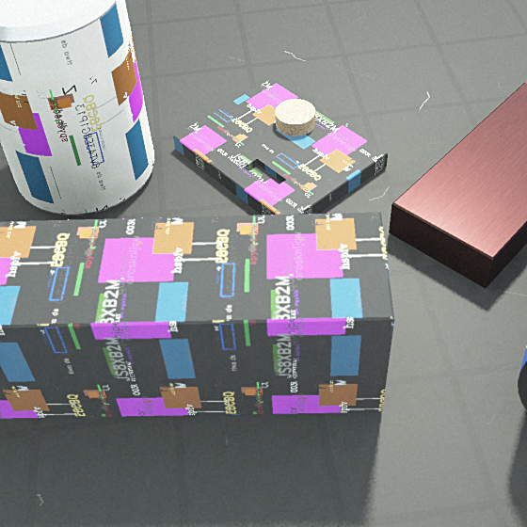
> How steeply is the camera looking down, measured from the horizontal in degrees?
49
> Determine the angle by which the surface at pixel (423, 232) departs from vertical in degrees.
0
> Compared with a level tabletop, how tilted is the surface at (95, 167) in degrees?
90
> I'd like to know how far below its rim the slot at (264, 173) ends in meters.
0.004
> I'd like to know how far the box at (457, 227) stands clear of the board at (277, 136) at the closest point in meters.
0.030
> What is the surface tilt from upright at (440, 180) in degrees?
90
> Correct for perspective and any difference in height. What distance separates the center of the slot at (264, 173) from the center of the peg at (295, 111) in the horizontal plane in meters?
0.042
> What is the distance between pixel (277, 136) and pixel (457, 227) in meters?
0.116
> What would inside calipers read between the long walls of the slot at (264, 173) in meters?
0.010
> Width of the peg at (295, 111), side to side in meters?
0.021
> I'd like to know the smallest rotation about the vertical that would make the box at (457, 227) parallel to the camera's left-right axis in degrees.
48
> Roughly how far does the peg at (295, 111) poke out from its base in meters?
0.008
